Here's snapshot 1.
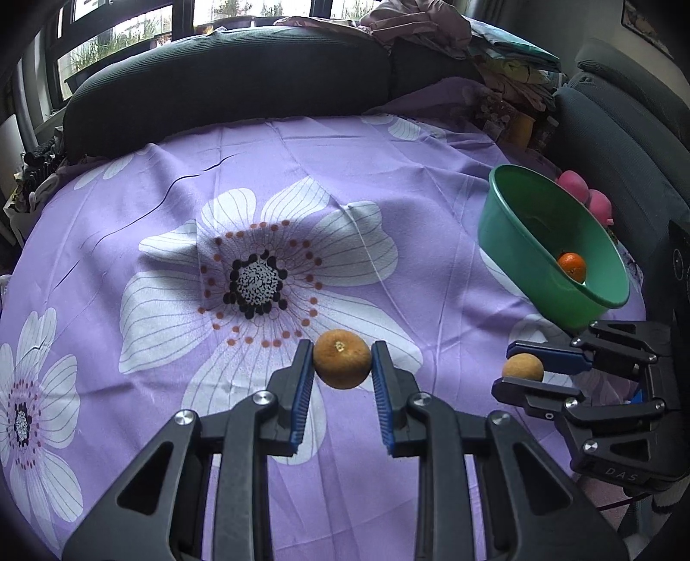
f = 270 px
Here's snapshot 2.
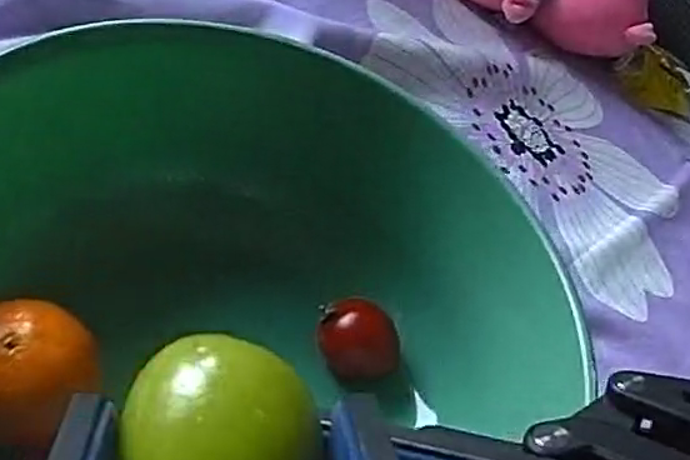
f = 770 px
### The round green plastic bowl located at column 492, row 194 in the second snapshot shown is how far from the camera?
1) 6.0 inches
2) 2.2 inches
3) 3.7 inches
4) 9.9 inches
4

